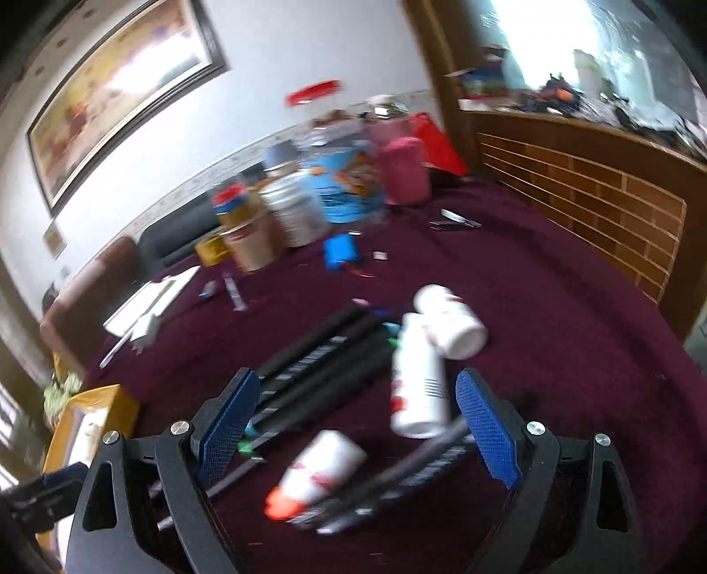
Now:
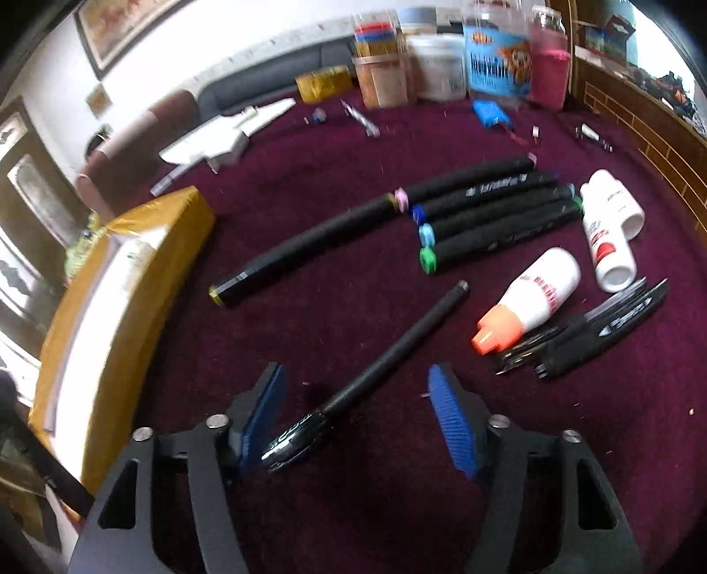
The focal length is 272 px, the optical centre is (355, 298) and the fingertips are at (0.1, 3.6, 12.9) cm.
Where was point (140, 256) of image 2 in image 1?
[93, 435]
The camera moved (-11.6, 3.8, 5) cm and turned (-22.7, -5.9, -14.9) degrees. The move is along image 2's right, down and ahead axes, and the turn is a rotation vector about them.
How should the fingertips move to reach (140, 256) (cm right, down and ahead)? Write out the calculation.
Same point in image 1: (93, 435)
Lens distortion: too large to triangulate
Estimated depth ~ 19.9 cm
Right of the camera ~ -20.7 cm
Down from the camera ~ -4.0 cm
Offset = (right, down, depth) - fingertips = (-20.7, -4.0, 19.9) - (0.1, 3.6, 12.9) = (-20.8, -7.6, 7.0) cm
Between the fingers? no
